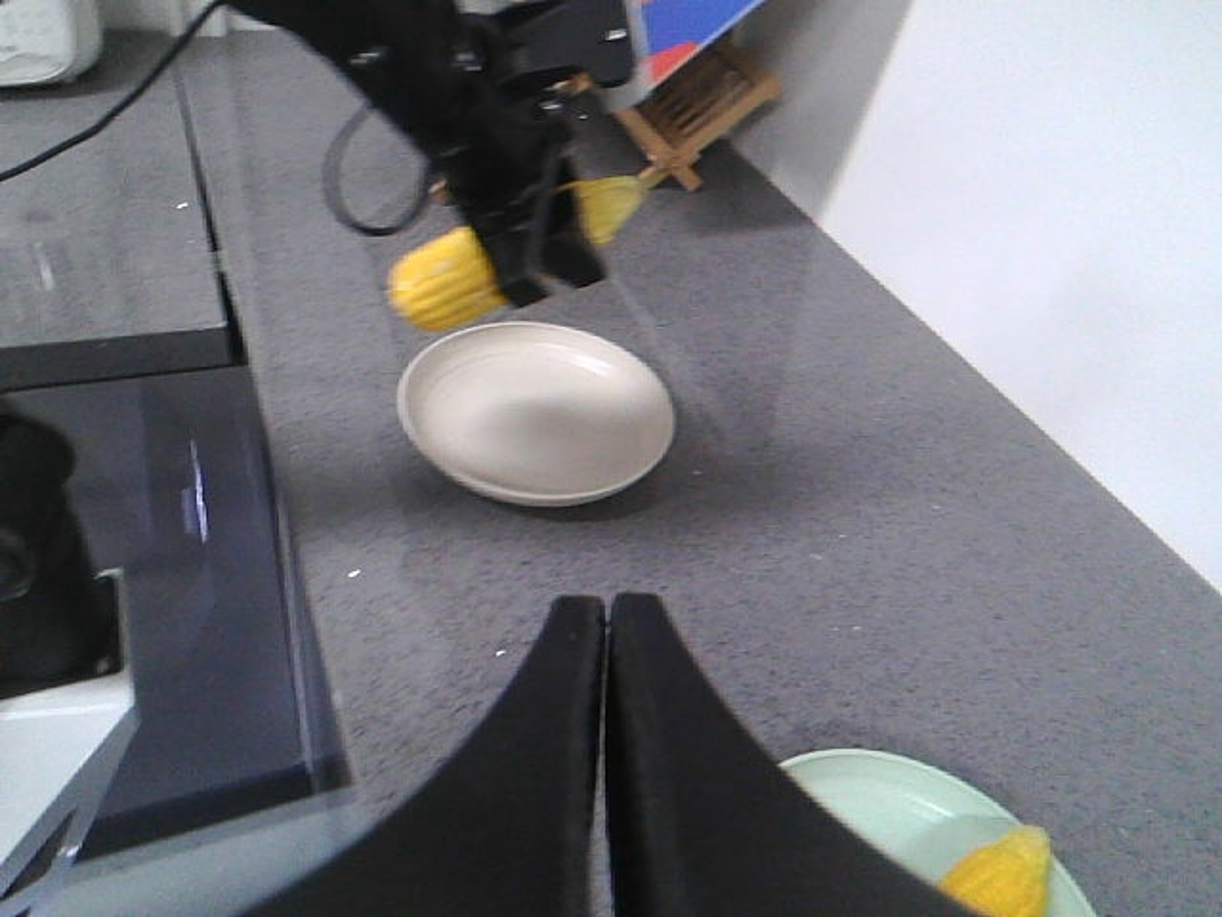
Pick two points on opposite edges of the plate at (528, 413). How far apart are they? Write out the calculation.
Actual span ≈ 19.3 cm
Endpoints: (400, 413), (673, 413)
Apparent span = 673 − 400 = 273 px
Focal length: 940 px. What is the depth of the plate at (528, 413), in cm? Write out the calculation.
Distance = focal length × actual span / apparent span = 940 × 19.3 / 273 = 66.5 cm
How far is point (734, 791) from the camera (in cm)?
7.4
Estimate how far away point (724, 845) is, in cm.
6.6
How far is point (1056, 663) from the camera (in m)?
0.599
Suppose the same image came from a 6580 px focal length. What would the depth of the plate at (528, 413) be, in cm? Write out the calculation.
Distance = focal length × actual span / apparent span = 6580 × 19.3 / 273 = 465.2 cm
